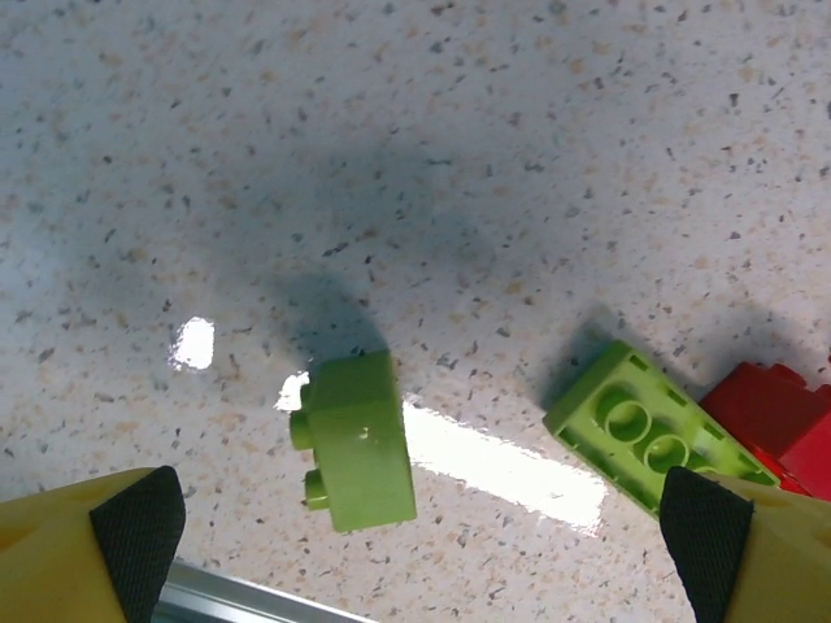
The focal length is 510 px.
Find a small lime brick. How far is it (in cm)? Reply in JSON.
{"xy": [357, 443], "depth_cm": 11.1}
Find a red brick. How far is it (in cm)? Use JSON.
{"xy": [779, 413], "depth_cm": 12.8}
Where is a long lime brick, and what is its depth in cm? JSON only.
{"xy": [643, 435], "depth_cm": 13.5}
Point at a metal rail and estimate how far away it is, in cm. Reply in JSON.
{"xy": [235, 601], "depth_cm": 15.3}
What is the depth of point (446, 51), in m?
0.121
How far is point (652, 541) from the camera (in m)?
0.159
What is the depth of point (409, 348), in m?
0.138
